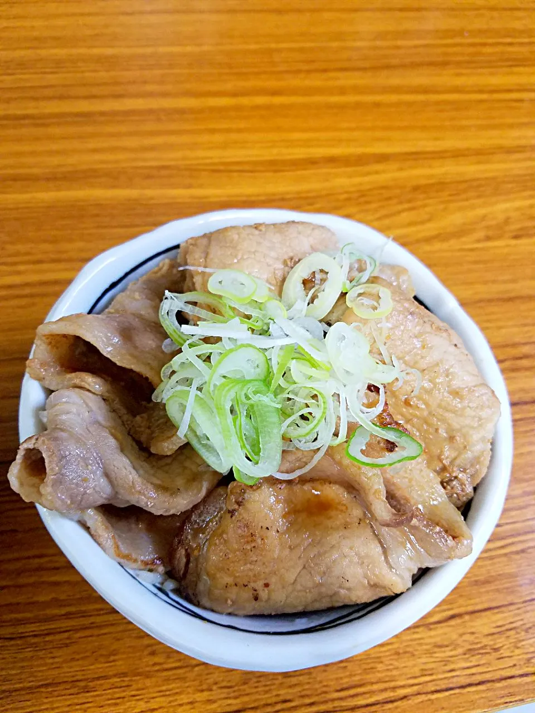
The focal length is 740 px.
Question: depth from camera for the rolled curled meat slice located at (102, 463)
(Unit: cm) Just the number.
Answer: 21.4

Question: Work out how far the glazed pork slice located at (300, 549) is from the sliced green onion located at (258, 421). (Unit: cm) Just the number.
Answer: 4.4

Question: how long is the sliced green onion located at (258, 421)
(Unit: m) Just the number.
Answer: 0.029

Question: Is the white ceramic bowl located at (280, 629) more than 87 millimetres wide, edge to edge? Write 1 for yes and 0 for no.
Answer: 1

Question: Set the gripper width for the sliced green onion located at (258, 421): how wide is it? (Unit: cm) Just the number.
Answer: 1.8

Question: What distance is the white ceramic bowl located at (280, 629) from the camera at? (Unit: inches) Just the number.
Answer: 8.9

